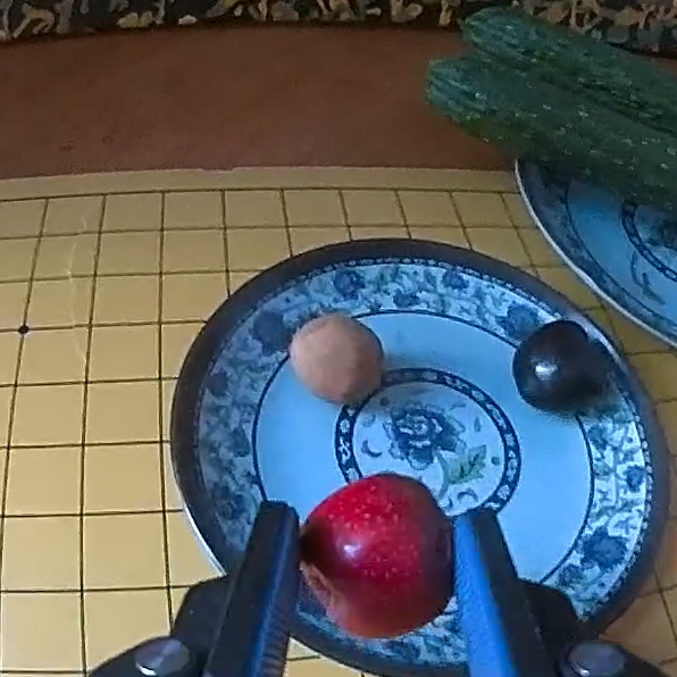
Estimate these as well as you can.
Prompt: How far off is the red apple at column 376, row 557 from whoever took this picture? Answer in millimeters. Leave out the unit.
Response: 116

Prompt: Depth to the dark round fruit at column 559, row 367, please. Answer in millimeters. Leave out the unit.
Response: 206

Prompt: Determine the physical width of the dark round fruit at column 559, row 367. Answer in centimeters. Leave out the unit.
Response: 2.9

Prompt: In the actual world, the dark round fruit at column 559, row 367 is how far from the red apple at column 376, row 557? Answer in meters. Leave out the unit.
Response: 0.110

